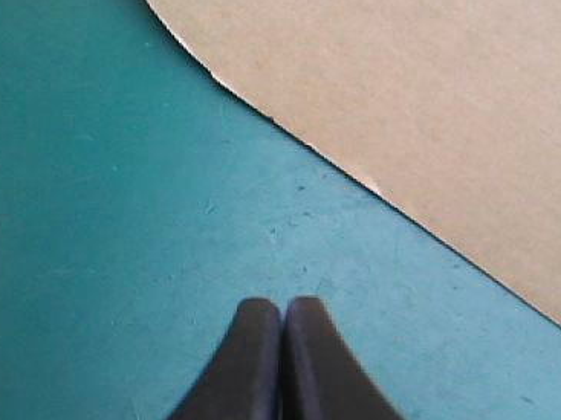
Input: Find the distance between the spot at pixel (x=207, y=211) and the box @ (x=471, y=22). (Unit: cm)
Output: 10.3 cm.
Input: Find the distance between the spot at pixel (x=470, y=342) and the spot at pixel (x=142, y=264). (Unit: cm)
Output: 9.4 cm.
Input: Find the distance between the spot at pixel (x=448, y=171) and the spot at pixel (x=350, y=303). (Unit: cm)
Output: 4.9 cm.
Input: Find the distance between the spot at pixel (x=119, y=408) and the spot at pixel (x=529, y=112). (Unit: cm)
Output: 14.6 cm.
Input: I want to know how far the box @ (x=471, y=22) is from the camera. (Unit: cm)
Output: 23.7 cm.
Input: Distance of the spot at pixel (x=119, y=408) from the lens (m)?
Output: 0.207 m.
